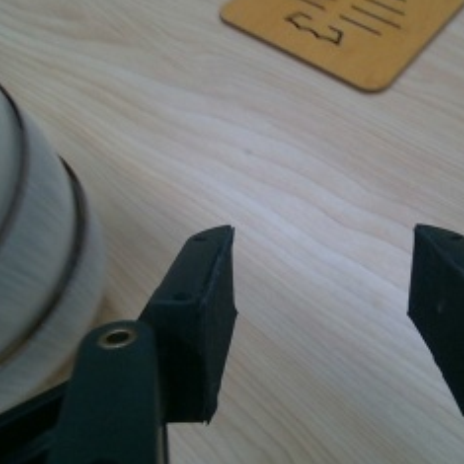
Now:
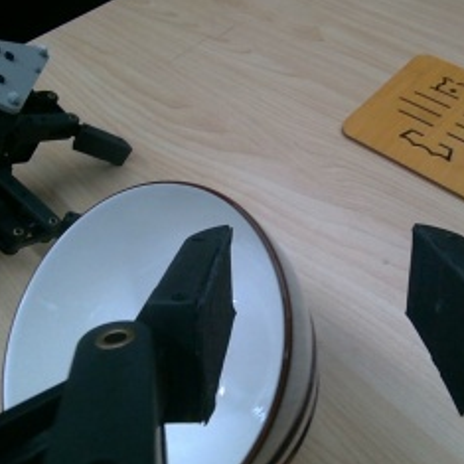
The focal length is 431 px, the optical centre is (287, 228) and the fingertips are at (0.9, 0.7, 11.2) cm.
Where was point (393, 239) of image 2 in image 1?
[261, 128]
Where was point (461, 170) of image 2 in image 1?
[349, 54]
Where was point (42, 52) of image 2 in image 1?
out of view
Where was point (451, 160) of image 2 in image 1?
[339, 44]
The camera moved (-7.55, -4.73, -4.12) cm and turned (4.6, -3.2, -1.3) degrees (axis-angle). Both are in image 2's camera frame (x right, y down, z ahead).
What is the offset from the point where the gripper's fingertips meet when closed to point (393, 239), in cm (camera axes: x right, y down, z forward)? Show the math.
Match in image 1: (261, 128)
Lens distortion: small
With the camera's turn undone = (261, 128) rotated by (-4.6, 3.2, 1.3) degrees = (287, 164)
Shift in x = 287 - 393 = -106 px
Pixels from centre = 287 - 287 = 0 px
Depth = (focal length · move right - pixels from centre · move ahead) / shift = (431 · (-7.55) - 0 · (-4.12)) / (-106) = (-3254.05 - 0) / (-106) = -3254.05 / (-106) = 30.7 cm
Right of the camera = (x - centre x) · depth / focal length = (393 - 287) · 30.7 / 431 = 7.6 cm
Down from the camera = (y - centre y) · depth / focal length = (239 - 228) · 30.7 / 431 = 0.8 cm
Offset = (right, down, depth) - fingertips = (7.6, 0.8, 30.7) - (0.9, 0.7, 11.2) = (6.7, 0.1, 19.5) cm
Between the fingers? no
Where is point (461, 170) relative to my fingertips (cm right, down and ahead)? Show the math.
Match in image 1: (349, 54)
Lens distortion: small
With the camera's turn undone = (349, 54) rotated by (-4.6, 3.2, 1.3) degrees = (375, 93)
Shift in x = 375 - 461 = -86 px
Pixels from centre = 375 - 287 = 88 px
Depth = (focal length · move right - pixels from centre · move ahead) / shift = (431 · (-7.55) - 88 · (-4.12)) / (-86) = (-3254.05 - (-362.56)) / (-86) = -2891.49 / (-86) = 33.6 cm
Right of the camera = (x - centre x) · depth / focal length = (461 - 287) · 33.6 / 431 = 13.6 cm
Down from the camera = (y - centre y) · depth / focal length = (170 - 228) · 33.6 / 431 = -4.5 cm
Offset = (right, down, depth) - fingertips = (13.6, -4.5, 33.6) - (0.9, 0.7, 11.2) = (12.7, -5.2, 22.4) cm
Between the fingers? no
